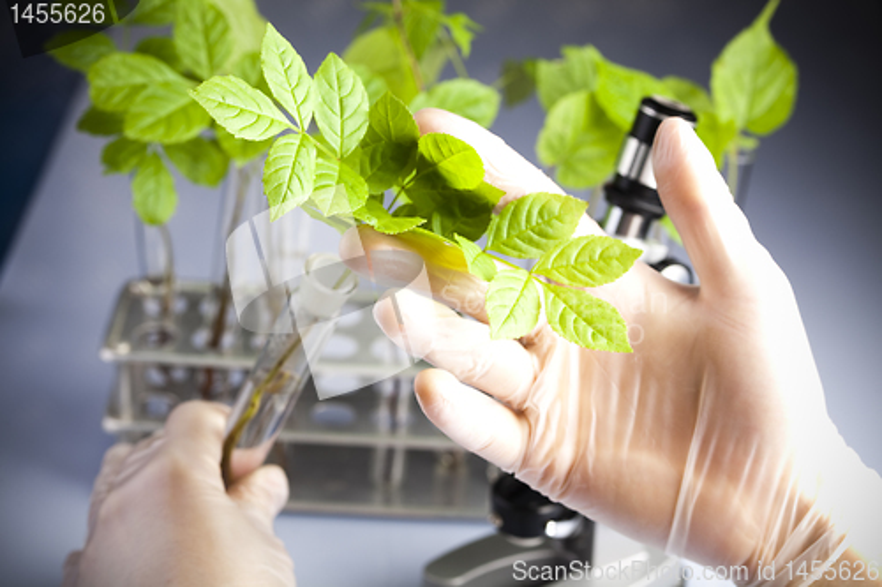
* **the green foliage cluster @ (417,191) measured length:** 17 cm.
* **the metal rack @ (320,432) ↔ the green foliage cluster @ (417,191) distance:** 25 cm.
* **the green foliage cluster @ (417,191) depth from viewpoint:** 41 cm.
